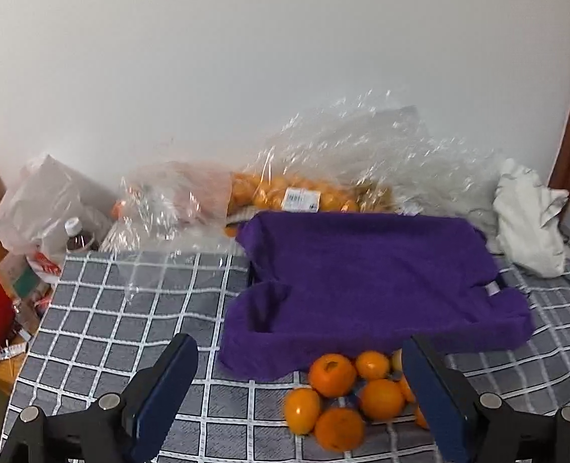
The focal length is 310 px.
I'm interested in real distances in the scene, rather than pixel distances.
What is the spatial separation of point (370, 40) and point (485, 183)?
1.111 ft

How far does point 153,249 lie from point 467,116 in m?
0.603

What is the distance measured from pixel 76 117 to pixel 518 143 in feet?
3.089

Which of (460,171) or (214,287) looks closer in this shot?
(214,287)

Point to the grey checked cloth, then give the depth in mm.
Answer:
(255, 460), 203 mm

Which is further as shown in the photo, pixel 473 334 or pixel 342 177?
pixel 342 177

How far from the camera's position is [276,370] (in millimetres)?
271

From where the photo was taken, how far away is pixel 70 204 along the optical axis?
46.5cm

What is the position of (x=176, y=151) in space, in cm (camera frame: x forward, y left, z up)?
(55.1, 20.6, 15.5)

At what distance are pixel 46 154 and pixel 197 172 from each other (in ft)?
0.961

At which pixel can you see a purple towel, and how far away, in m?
(371,279), 0.375 m

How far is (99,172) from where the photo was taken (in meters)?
0.570

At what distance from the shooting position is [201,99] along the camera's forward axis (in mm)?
500

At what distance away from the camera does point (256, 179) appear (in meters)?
0.515

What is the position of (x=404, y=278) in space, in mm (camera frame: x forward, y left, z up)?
(374, -154, -60)

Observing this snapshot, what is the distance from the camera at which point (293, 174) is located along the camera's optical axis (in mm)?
513

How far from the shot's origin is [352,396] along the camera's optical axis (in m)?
0.255

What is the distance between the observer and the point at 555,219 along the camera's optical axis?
41.8cm

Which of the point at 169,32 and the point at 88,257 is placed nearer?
the point at 88,257
